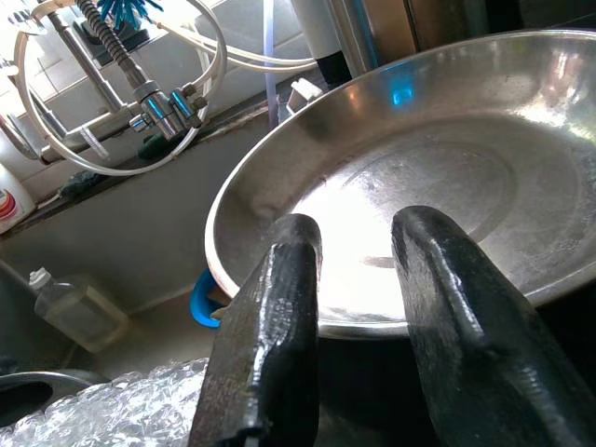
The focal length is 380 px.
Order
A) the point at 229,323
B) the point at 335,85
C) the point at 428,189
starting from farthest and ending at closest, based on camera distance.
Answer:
the point at 335,85 > the point at 428,189 > the point at 229,323

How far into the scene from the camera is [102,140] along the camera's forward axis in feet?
1.656

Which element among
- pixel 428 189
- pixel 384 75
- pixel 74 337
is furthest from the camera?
pixel 74 337

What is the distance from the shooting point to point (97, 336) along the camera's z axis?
60.7 centimetres

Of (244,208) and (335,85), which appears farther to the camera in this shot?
(335,85)

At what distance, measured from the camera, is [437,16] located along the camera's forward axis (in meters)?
0.247

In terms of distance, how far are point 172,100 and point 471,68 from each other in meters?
0.243

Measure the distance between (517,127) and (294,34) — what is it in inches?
13.80

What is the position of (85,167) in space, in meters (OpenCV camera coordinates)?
(-0.284, -0.071, 0.497)

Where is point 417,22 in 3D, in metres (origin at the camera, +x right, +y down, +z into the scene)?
(0.082, -0.133, 0.250)

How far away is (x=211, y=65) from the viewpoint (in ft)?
1.114

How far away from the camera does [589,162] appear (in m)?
0.151

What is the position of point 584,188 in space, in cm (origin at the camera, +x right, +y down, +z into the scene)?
(11.3, -1.2, 14.5)

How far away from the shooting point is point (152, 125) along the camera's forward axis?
33.6 cm

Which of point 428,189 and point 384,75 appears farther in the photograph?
point 384,75

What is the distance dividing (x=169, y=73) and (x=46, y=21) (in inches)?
5.88

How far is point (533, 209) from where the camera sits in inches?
6.04

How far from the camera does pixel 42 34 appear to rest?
0.458 meters

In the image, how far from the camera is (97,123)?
494mm

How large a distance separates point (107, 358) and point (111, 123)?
1.217 feet

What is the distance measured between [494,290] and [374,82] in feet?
0.680

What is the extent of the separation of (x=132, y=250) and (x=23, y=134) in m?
0.223
